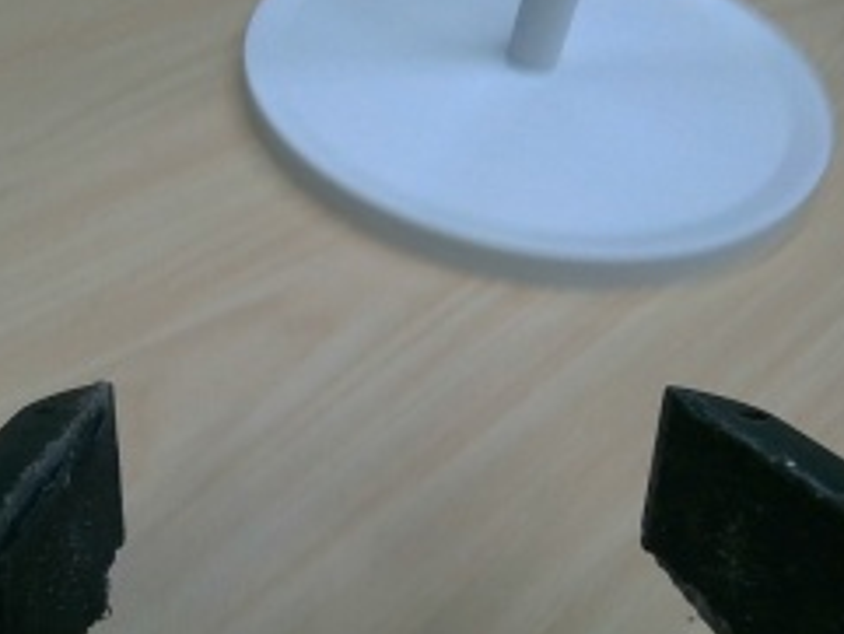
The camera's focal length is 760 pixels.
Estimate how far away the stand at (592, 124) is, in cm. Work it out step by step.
Actual span ≈ 19.7 cm
Edges: (260, 124), (831, 124)
Span in the image = 831 - 260 = 571 px
Distance = focal length * actual span / span in the image = 760 * 19.7 / 571 = 26.2 cm
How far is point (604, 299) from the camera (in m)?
0.219
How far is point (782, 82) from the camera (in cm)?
27.4
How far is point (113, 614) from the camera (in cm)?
15.9
